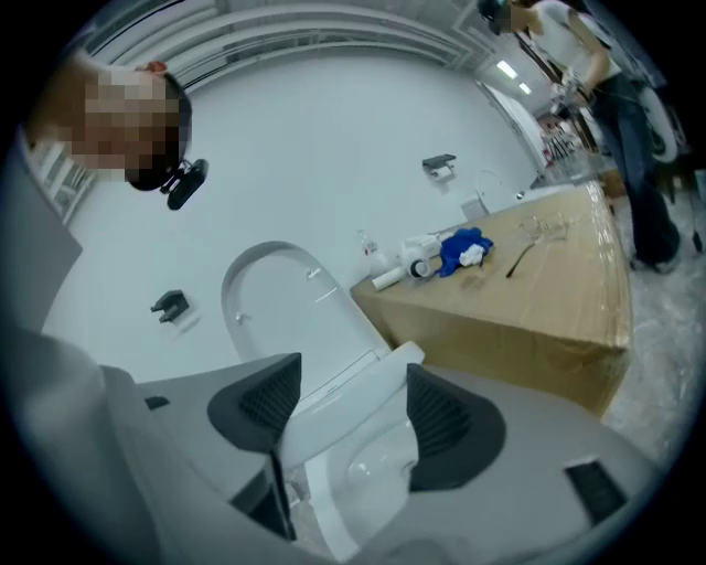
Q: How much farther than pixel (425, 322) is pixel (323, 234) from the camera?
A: 47.0 cm
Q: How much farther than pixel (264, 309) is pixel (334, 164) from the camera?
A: 29.1 cm
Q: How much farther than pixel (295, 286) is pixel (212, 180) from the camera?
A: 10.9 cm
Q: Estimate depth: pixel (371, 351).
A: 50.7 cm
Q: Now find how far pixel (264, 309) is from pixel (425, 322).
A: 45.0 cm
